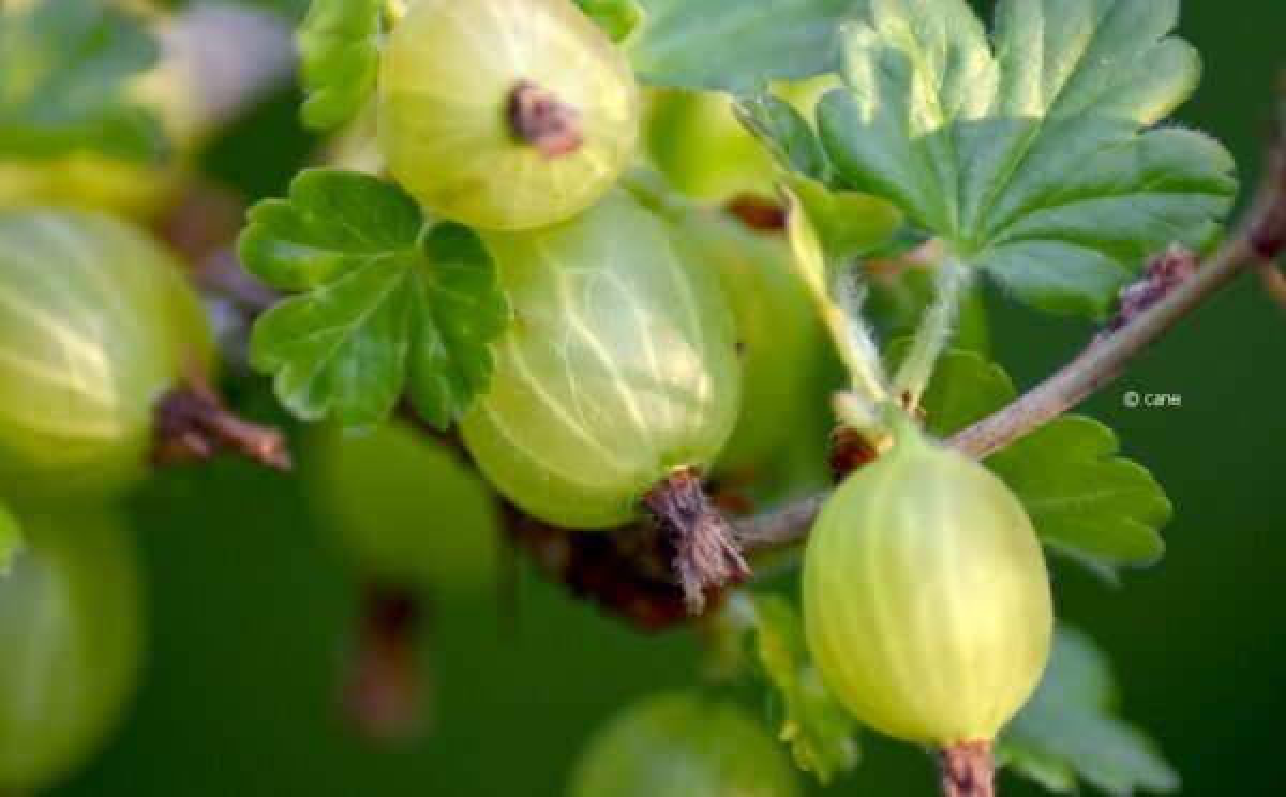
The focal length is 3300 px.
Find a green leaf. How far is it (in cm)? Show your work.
Location: (371, 303)
Edges: (260, 202), (476, 395)
Apparent size = √((476 − 260)² + (395 − 202)²) = 290 px
Real size ≈ 1.9 cm
Depth = focal length × real size ÷ apparent size = 3300 × 1.9 ÷ 290 = 21.6 cm
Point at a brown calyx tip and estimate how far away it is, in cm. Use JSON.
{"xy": [695, 538], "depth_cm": 20.0}
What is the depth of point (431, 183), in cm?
19.7
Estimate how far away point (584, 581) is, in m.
0.23
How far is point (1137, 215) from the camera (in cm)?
21.2
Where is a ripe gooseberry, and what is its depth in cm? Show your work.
Location: (607, 378)
Edges: (590, 211), (693, 605)
Apparent size = √((693 − 590)² + (605 − 211)²) = 407 px
Real size ≈ 2.5 cm
Depth = focal length × real size ÷ apparent size = 3300 × 2.5 ÷ 407 = 20.3 cm
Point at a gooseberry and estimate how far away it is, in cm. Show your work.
Location: (929, 598)
Edges: (907, 423), (954, 744)
Apparent size = √((954 − 907)² + (744 − 423)²) = 324 px
Real size ≈ 1.8 cm
Depth = focal length × real size ÷ apparent size = 3300 × 1.8 ÷ 324 = 18.3 cm
